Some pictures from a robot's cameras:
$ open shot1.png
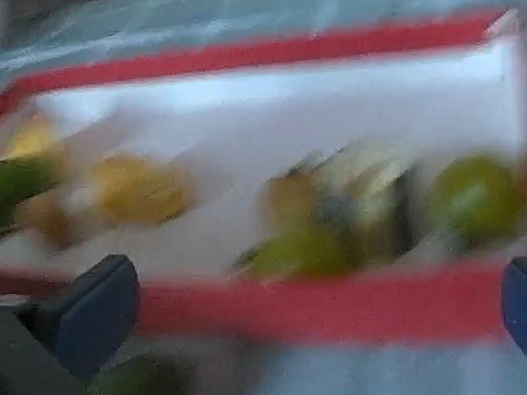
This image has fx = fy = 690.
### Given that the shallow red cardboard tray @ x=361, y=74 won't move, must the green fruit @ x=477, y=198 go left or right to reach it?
left

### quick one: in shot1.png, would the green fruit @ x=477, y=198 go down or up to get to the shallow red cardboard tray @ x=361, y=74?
up

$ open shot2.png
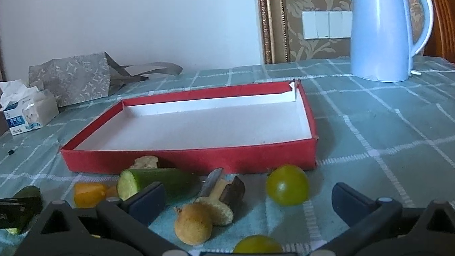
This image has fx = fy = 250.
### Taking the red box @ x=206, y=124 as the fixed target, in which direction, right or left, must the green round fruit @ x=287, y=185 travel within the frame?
left

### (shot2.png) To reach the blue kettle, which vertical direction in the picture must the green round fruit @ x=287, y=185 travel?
up

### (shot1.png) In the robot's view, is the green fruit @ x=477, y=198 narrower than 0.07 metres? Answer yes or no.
yes

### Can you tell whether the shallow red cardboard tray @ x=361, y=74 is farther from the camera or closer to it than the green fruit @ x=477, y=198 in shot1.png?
farther

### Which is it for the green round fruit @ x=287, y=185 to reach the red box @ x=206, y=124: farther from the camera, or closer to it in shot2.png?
farther

